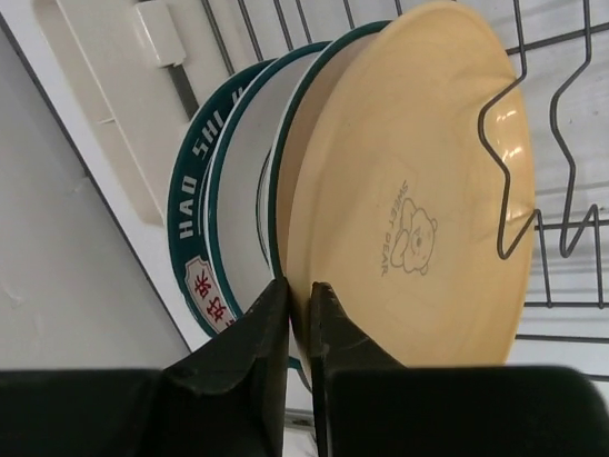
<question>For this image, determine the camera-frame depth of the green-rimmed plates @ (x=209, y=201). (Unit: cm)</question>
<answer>19 centimetres</answer>
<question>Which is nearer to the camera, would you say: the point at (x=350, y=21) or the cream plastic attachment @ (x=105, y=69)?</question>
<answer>The cream plastic attachment @ (x=105, y=69)</answer>
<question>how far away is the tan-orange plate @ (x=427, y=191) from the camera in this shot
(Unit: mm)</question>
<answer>206 millimetres</answer>
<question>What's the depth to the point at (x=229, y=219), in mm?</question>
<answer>191 millimetres</answer>
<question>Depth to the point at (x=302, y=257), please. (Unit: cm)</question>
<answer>14 centimetres</answer>
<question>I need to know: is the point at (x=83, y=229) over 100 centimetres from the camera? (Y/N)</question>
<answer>N</answer>
